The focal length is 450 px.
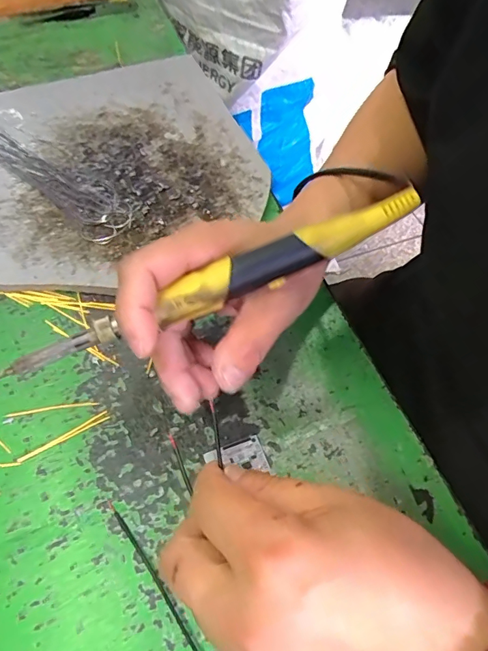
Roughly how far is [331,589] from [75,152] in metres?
0.360

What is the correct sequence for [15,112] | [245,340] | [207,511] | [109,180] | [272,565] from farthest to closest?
1. [15,112]
2. [109,180]
3. [245,340]
4. [207,511]
5. [272,565]

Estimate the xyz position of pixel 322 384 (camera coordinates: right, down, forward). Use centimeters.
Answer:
(4.8, 3.6, 28.0)

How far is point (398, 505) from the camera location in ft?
0.804

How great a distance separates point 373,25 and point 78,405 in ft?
4.249

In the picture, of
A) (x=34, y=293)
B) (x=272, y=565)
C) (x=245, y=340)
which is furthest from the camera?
(x=34, y=293)

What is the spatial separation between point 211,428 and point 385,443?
100 millimetres

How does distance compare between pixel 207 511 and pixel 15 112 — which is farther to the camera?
pixel 15 112

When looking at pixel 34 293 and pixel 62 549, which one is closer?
pixel 62 549

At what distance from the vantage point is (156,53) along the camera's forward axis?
0.461m

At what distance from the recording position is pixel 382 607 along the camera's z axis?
14.7cm

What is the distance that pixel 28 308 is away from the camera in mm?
304

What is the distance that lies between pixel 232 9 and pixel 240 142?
0.257 m

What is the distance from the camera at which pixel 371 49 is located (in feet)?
3.893

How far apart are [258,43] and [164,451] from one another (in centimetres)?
51.6

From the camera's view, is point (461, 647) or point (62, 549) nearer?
point (461, 647)

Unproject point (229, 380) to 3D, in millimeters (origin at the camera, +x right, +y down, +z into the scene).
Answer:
(-7, 25, 206)

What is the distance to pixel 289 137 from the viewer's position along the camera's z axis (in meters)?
0.758

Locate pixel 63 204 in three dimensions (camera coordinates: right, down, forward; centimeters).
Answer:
(-13.6, -9.1, 33.6)

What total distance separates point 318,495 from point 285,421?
8.5cm

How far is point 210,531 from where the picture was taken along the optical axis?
6.53 inches

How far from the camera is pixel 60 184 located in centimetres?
34.5

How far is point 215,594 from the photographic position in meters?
0.156
